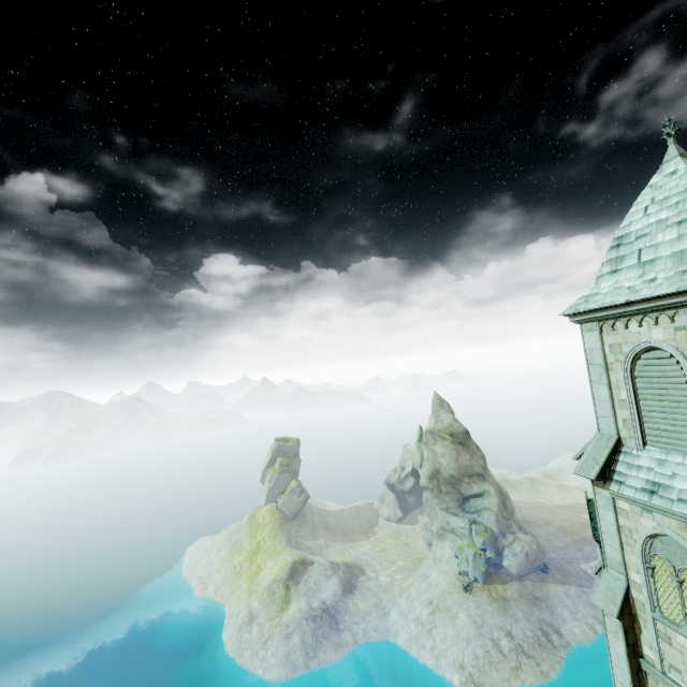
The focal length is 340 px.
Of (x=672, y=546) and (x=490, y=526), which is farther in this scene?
(x=490, y=526)

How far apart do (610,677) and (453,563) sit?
21057mm

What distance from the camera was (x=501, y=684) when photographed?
1679 inches

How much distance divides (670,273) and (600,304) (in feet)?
7.01

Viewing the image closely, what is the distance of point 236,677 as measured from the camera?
163ft

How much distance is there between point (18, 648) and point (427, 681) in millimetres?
80307

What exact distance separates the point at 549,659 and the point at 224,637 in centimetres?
4805

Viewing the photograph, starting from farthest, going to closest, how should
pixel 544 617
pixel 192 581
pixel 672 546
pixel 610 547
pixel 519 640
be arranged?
pixel 192 581
pixel 544 617
pixel 519 640
pixel 610 547
pixel 672 546

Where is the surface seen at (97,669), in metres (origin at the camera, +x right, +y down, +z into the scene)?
(-43.30, 57.26, 60.38)

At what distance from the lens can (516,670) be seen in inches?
1714

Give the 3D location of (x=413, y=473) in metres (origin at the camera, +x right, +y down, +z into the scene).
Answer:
(16.08, 29.83, 78.56)

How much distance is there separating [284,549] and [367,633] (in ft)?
70.7

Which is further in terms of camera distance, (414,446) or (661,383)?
(414,446)

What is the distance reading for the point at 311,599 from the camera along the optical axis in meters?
56.3

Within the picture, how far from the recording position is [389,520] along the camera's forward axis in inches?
3145

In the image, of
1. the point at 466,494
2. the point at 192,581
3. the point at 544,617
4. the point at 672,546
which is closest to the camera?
the point at 672,546

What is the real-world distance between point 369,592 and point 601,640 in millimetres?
33394

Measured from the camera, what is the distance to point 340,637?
5206 centimetres

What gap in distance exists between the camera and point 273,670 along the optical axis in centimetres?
4831

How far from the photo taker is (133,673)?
58.6 meters

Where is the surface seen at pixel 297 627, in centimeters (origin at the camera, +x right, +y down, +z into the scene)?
(-687, 4277, 5175)

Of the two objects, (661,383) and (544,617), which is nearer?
(661,383)

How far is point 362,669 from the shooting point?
48.6 meters
